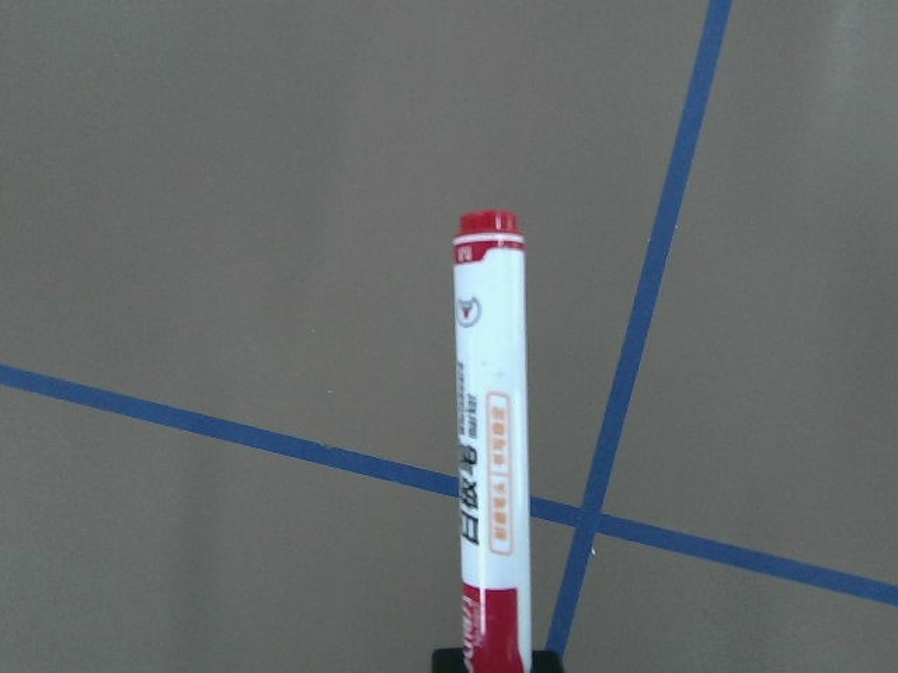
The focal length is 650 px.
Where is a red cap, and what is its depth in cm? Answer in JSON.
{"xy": [481, 220], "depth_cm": 12.2}
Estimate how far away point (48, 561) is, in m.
0.334
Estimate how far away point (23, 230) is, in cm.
32.4
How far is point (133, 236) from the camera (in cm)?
32.2
